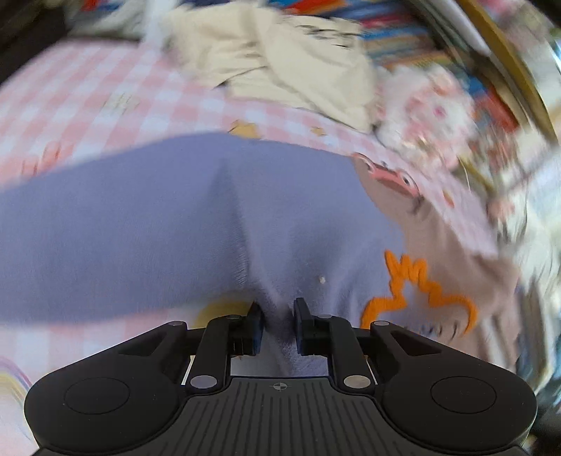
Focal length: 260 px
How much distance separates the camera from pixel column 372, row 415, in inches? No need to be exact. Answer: 2 inches.
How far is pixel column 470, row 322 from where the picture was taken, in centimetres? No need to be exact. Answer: Roughly 19 centimetres.
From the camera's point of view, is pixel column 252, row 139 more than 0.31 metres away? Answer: no
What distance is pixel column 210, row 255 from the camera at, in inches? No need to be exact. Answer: It's 7 inches away.
